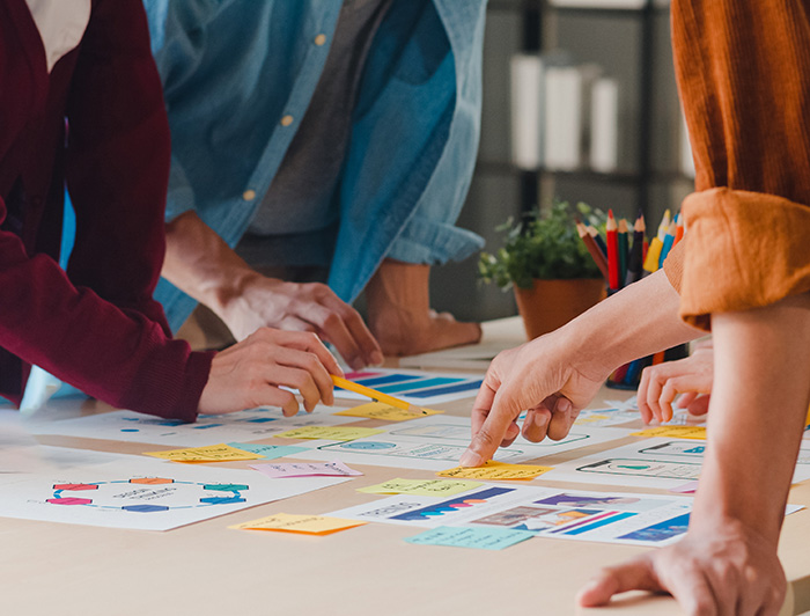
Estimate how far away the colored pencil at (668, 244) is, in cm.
247.7
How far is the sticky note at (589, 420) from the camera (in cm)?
227.0
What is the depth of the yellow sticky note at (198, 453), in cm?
204.8
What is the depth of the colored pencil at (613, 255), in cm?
254.5
